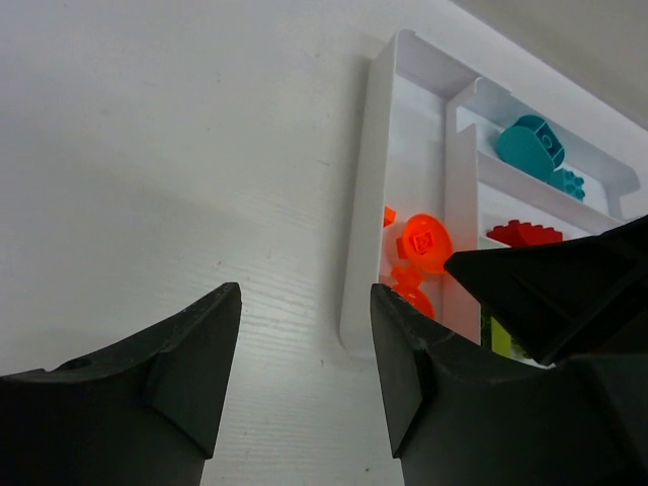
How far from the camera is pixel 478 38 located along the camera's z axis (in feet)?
1.479

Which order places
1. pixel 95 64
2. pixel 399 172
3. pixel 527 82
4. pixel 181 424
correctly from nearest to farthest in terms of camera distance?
pixel 181 424 < pixel 95 64 < pixel 399 172 < pixel 527 82

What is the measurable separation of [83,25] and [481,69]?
1.248 feet

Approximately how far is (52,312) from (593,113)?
2.088 ft

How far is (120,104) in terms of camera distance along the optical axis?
0.808 ft

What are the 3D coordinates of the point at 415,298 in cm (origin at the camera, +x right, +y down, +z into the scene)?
(6.3, 3.5, 28.1)

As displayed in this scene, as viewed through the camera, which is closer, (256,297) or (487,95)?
(256,297)

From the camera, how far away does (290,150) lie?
0.293 m

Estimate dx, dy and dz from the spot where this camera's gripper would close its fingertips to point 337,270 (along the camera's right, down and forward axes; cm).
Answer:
(1.4, 0.0, 13.4)

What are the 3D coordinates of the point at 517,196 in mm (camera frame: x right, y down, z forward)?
(190, -51, 390)

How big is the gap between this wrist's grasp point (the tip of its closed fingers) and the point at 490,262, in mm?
120

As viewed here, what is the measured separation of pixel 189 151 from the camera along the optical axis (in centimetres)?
25.8

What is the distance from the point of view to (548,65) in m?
0.509

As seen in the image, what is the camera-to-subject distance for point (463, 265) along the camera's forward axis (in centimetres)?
22.9

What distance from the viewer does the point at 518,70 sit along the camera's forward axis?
0.472m

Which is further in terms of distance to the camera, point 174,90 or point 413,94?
point 413,94

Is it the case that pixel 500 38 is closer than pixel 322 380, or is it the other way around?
pixel 322 380

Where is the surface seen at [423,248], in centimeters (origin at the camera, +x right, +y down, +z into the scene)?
(7.4, 0.0, 30.3)

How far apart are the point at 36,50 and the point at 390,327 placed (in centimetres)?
26.5

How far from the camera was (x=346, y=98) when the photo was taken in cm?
33.3

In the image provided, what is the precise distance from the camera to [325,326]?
0.877ft

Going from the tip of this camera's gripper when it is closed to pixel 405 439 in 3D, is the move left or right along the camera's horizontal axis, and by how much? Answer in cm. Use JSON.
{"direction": "right", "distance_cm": 2.5}

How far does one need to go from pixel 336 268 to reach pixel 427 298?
80 millimetres

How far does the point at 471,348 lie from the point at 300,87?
0.278 meters

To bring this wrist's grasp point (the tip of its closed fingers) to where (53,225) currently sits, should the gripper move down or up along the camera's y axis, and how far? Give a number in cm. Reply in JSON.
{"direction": "up", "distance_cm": 2.9}

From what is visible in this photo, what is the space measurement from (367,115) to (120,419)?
30.7 centimetres

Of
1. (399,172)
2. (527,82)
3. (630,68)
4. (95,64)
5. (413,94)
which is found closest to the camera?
(95,64)
